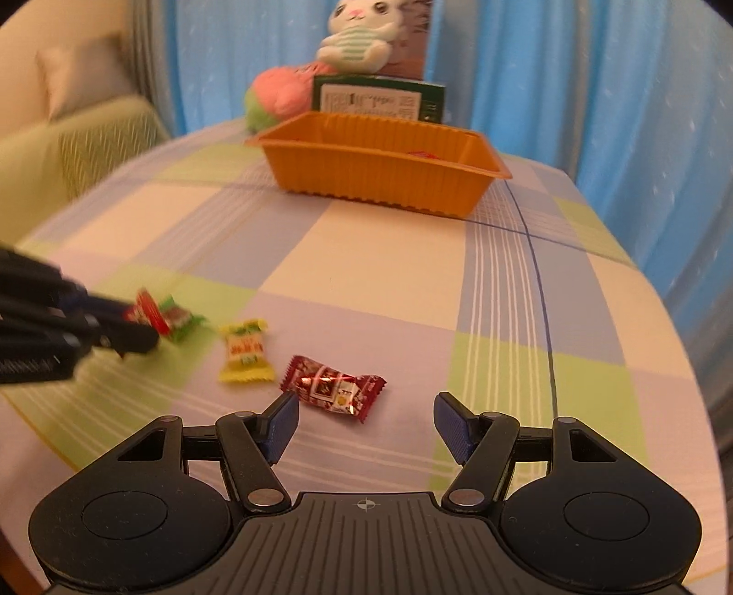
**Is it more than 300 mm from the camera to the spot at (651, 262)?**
yes

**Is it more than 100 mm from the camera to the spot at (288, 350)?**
yes

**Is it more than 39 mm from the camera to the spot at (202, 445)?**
yes

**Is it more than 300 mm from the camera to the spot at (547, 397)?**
no

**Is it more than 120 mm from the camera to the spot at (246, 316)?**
yes

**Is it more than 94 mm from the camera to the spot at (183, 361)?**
yes

